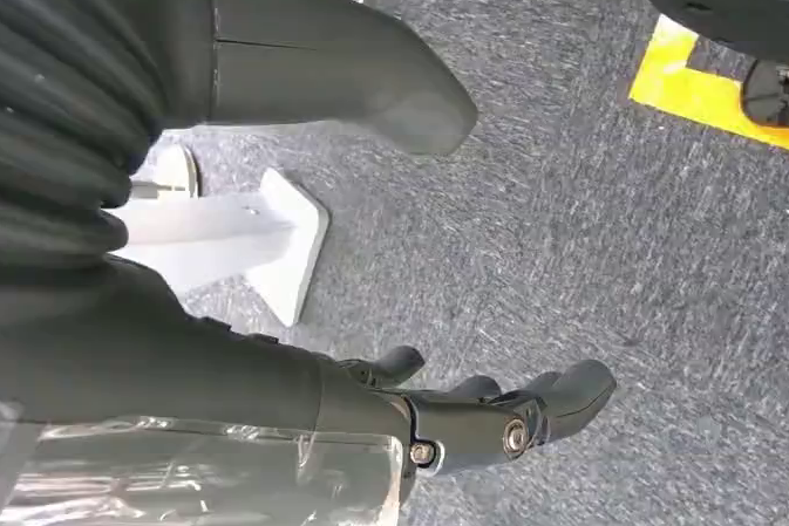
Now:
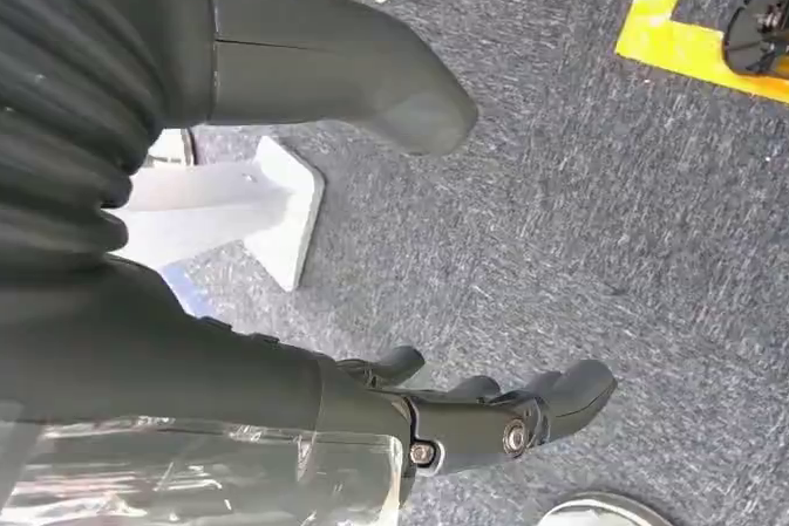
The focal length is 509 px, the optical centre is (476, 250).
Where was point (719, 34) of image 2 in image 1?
[737, 83]
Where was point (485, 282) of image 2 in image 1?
[492, 326]
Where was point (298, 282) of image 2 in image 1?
[298, 318]
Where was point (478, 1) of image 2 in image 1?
[490, 43]
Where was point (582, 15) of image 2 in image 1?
[595, 60]
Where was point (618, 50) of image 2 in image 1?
[632, 96]
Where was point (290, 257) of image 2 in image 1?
[291, 291]
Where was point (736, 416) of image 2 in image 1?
[757, 480]
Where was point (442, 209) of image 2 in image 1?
[448, 249]
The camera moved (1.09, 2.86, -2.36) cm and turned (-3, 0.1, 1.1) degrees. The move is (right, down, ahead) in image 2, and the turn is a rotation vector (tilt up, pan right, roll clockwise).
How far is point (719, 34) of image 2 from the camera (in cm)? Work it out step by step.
Match in image 1: (737, 83)
Lens distortion: small
Without the rotation = (737, 83) rotated by (3, -0.1, -1.1) degrees = (737, 48)
Disparity in x = 737 - 719 = 18 px
Pixels from centre = 737 - 476 = 261 px
Depth = (focal length × move right - pixels from centre × move ahead) / disparity = (509 × 1.09 - 261 × (-2.36)) / 18 = (554.81 - (-615.96)) / 18 = 1170.77 / 18 = 65.0 cm
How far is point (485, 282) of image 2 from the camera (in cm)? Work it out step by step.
Match in image 1: (492, 326)
Lens distortion: small
Without the rotation = (492, 326) rotated by (3, -0.1, -1.1) degrees = (492, 299)
Disparity in y = 299 - 282 = 17 px
Pixels from centre = 299 - 250 = 49 px
Depth = (focal length × move down - pixels from centre × move ahead) / disparity = (509 × 2.86 - 49 × (-2.36)) / 17 = (1455.74 - (-115.64)) / 17 = 1571.38 / 17 = 92.4 cm
